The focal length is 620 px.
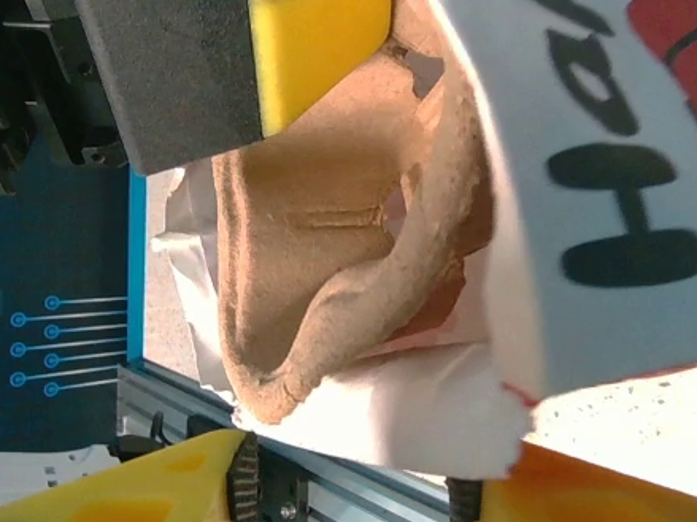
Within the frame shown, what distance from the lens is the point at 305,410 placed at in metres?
0.11

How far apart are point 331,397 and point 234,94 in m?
0.07

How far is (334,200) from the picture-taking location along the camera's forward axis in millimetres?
152

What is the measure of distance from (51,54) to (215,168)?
0.144 ft

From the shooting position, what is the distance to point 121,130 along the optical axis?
0.447 ft

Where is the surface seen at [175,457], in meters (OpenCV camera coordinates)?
(-0.022, 0.025, 0.081)

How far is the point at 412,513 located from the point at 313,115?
365mm

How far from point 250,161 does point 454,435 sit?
0.10 meters

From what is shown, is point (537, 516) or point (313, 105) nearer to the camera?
point (537, 516)

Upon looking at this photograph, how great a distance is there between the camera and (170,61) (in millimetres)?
121

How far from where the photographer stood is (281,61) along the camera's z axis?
12.3cm

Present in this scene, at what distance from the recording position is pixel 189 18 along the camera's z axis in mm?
114

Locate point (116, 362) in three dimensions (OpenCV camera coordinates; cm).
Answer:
(-31.3, 13.7, 84.2)

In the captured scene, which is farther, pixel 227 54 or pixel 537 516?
pixel 227 54

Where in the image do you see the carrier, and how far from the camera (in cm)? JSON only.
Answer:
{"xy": [340, 240], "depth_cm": 14.9}

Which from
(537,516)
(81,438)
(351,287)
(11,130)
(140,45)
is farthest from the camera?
(81,438)

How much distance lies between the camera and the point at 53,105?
0.457 feet

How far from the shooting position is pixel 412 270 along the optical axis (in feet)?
0.26
